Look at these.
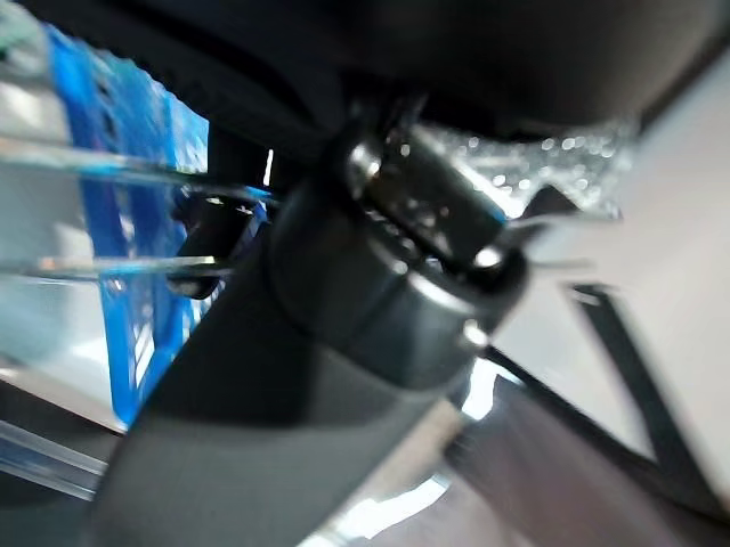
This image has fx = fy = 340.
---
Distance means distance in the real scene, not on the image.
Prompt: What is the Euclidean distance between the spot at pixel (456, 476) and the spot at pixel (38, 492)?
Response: Approx. 62.4 cm.

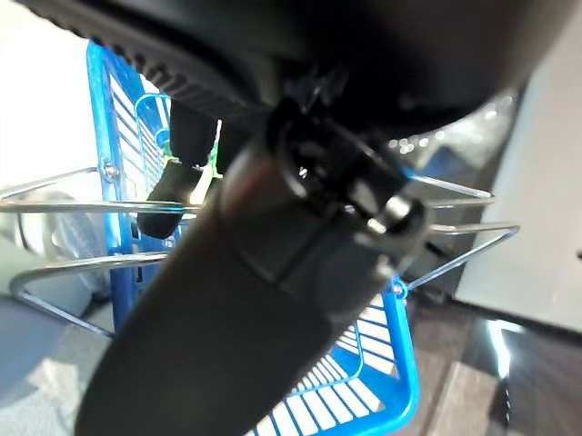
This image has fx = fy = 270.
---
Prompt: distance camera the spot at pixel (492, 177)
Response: Approx. 52.0 cm.

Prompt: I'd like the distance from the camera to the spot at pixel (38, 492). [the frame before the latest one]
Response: Approx. 42.8 cm.

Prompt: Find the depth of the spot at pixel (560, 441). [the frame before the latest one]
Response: Approx. 53.2 cm.

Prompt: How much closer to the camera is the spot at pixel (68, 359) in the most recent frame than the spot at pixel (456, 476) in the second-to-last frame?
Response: 25.0 cm.

